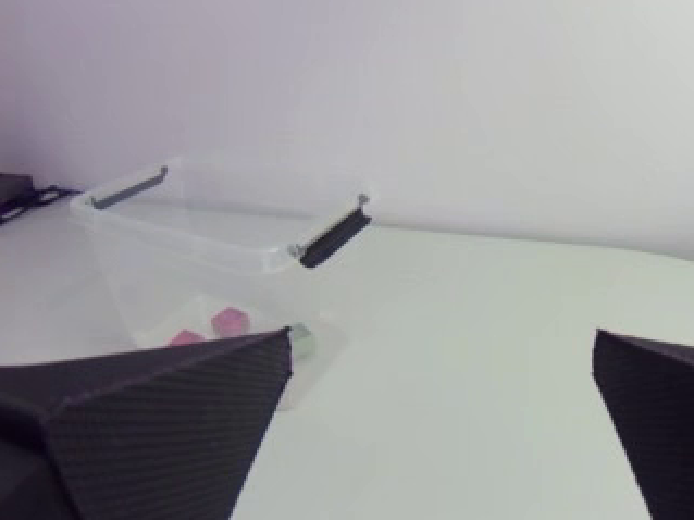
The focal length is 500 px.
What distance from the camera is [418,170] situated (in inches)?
29.57

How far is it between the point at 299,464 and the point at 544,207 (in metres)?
0.54

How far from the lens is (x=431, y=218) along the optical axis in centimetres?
78.4

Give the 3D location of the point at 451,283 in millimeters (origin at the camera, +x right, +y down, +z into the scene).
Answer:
(136, 32, 638)

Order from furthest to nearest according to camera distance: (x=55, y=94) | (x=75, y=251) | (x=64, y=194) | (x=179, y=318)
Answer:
(x=64, y=194) > (x=55, y=94) > (x=75, y=251) > (x=179, y=318)

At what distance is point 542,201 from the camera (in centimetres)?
71.2

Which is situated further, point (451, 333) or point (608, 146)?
point (608, 146)

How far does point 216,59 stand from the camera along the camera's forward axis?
2.499 feet

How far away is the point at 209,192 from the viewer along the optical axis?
600 millimetres

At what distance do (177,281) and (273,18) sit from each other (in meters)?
0.48

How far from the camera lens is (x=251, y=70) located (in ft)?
2.47

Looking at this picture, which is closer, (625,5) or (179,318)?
(179,318)

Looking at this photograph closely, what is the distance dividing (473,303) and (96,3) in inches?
34.11

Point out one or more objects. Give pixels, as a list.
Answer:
- container [207, 238]

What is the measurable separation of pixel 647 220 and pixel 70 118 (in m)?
1.14

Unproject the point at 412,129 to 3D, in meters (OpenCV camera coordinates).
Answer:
(0.095, -0.196, 0.721)

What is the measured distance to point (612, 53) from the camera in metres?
0.57

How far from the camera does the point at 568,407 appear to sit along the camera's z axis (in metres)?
0.42
